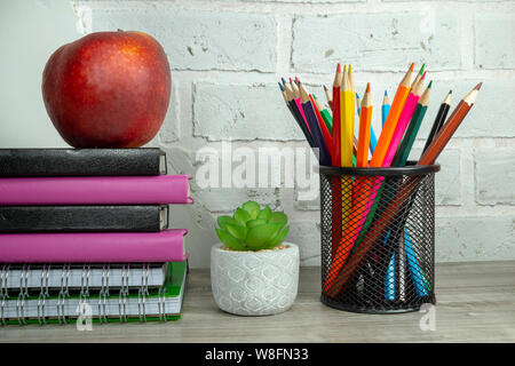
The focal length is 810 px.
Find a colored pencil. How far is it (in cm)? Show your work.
Position in the image: (373, 188)
Opposite edges: (330, 295), (412, 64)
Apparent span = sqrt((412 - 330)^2 + (295 - 64)^2) = 245 px
Actual span: about 16.8 cm
Depth = focal length * actual span / apparent span = 810 * 16.8 / 245 = 55.5 cm
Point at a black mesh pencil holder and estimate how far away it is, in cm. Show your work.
Position in the image: (378, 238)
Opposite edges: (377, 312), (379, 168)
Apparent span = sqrt((379 - 377)^2 + (312 - 168)^2) = 144 px
Actual span: about 9.9 cm
Depth = focal length * actual span / apparent span = 810 * 9.9 / 144 = 55.7 cm
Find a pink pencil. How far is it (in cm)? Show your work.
Position in the image: (403, 121)
Opposite edges: (385, 166), (425, 73)
Apparent span = sqrt((425 - 385)^2 + (166 - 73)^2) = 101 px
Actual span: about 6.8 cm
Depth = focal length * actual span / apparent span = 810 * 6.8 / 101 = 54.5 cm
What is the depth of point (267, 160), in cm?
70.4
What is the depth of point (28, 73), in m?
0.686
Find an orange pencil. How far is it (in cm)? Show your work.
Position in the image: (391, 120)
Opposite edges: (374, 166), (413, 64)
Apparent span = sqrt((413 - 374)^2 + (166 - 64)^2) = 109 px
Actual span: about 7.4 cm
Depth = focal length * actual span / apparent span = 810 * 7.4 / 109 = 55.0 cm
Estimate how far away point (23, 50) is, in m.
0.685
